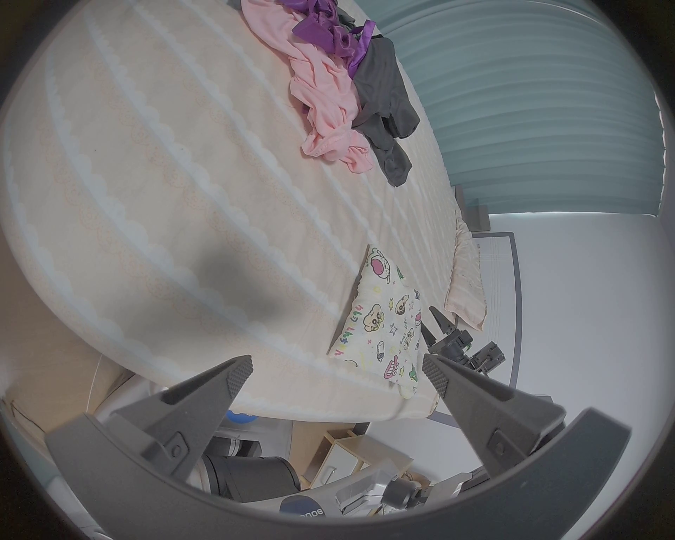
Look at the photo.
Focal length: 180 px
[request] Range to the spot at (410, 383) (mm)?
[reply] about 351 millimeters
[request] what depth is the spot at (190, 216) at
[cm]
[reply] about 12.9 centimeters
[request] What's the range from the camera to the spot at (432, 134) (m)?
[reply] about 0.876 meters
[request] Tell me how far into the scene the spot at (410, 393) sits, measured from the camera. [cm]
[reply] about 36.0 centimeters
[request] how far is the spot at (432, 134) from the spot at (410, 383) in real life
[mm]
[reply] about 1278 millimeters
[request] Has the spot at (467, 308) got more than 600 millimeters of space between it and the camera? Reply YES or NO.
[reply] YES
